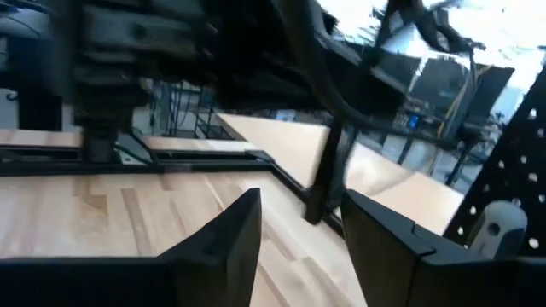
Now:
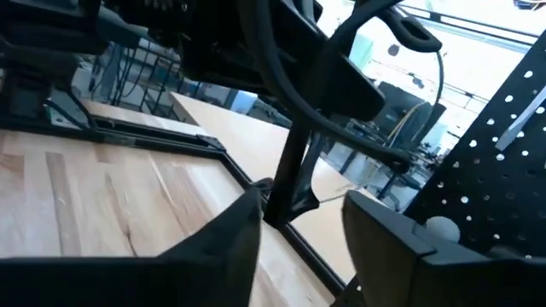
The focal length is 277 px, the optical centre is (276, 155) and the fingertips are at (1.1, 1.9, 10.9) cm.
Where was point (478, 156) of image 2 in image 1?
[541, 127]
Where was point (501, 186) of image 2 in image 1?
out of view
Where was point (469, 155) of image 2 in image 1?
[530, 127]
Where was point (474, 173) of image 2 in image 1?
[540, 147]
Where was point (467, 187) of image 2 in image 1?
[533, 163]
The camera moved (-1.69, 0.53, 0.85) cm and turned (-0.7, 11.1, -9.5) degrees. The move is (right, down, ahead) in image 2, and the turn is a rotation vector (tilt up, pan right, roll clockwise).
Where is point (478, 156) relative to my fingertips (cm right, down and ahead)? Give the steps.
Match in image 1: (541, 127)
Lens distortion: small
Corrected for the turn = (541, 127) rotated by (0.7, -11.1, 9.5) degrees = (455, 162)
Parallax in x = 455 - 478 = -23 px
Pixels from centre = 455 - 276 = 179 px
Depth = (focal length × move right - pixels from centre × move ahead) / parallax = (277 × (-1.69) - 179 × 0.85) / (-23) = (-468.13 - 152.15) / (-23) = -620.28 / (-23) = 27.0 cm
Right of the camera ≈ 19.9 cm
Down from the camera ≈ 0.1 cm
Offset = (right, down, depth) - fingertips = (19.9, 0.1, 27.0) - (1.1, 1.9, 10.9) = (18.8, -1.8, 16.1) cm
Between the fingers? no
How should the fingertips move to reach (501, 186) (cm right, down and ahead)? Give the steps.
Match in image 1: out of view, so can't triangulate
Depth by eye ≈ 25.7 cm
Right of the camera ≈ 21.1 cm
Down from the camera ≈ 2.9 cm
Offset = (right, down, depth) - fingertips = (21.1, 2.9, 25.7) - (1.1, 1.9, 10.9) = (20.0, 1.0, 14.8) cm
Between the fingers? no
